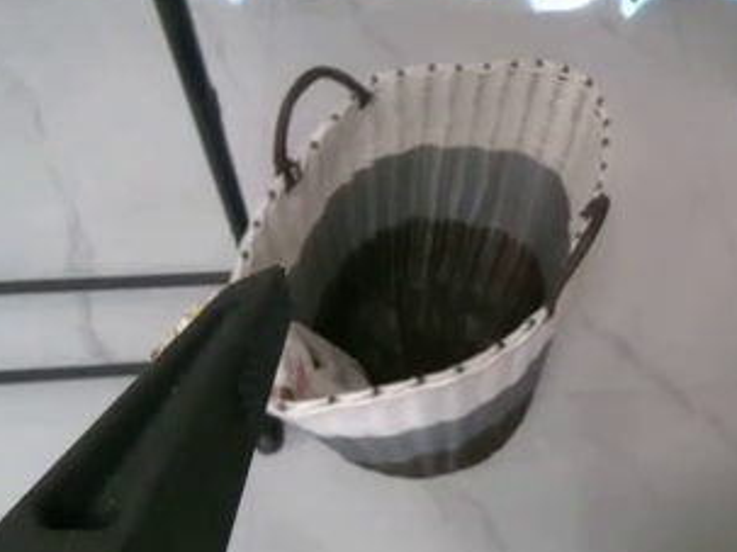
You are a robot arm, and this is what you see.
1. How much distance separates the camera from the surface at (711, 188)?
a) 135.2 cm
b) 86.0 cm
a
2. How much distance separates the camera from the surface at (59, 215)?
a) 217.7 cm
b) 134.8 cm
b
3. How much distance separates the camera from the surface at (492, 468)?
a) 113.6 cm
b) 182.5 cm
a
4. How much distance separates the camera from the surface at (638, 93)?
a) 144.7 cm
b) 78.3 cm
a
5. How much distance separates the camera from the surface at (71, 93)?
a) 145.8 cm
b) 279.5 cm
a
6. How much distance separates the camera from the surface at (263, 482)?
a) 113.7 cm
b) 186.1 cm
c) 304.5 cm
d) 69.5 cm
a
